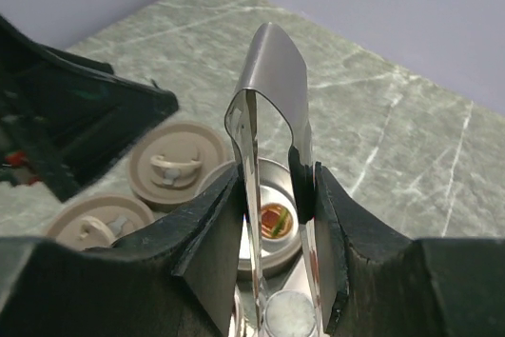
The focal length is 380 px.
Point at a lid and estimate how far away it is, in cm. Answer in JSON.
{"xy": [177, 153], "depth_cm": 43.6}
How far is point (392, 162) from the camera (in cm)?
46.8
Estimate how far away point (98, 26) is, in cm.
61.9
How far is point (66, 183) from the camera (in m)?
0.18
